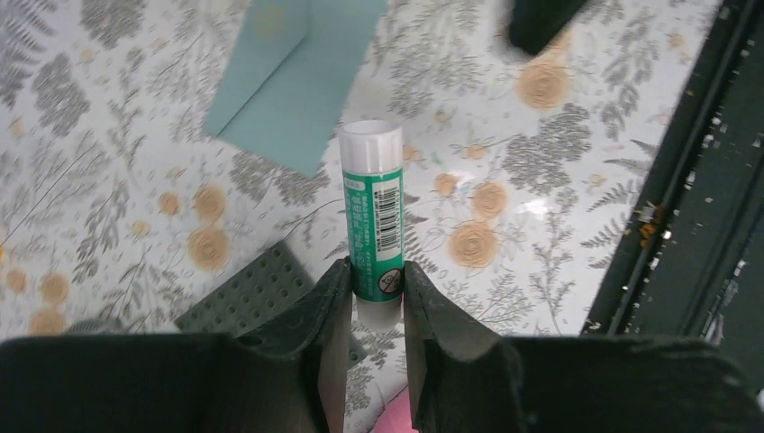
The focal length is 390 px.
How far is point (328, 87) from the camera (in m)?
0.338
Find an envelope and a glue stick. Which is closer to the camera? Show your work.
Envelope: pixel (304, 40), depth ≈ 33.7 cm
Glue stick: pixel (369, 137), depth ≈ 11.0 cm
Comparison: 11.0 < 33.7
Closer to the camera: glue stick
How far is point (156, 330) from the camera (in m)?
0.361
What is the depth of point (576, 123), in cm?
32.4
